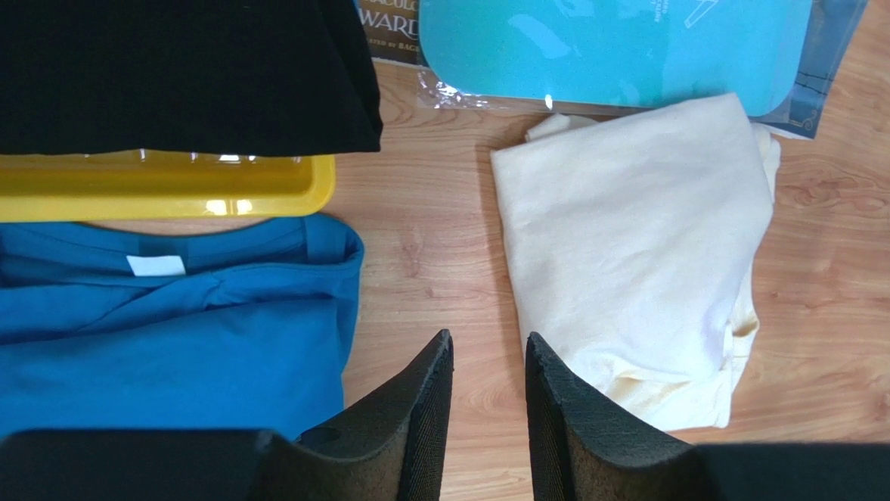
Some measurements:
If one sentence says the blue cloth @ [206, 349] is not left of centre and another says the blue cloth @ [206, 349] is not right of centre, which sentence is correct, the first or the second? the second
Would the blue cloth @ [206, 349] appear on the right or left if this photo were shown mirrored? right
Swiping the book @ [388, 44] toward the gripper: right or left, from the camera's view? right
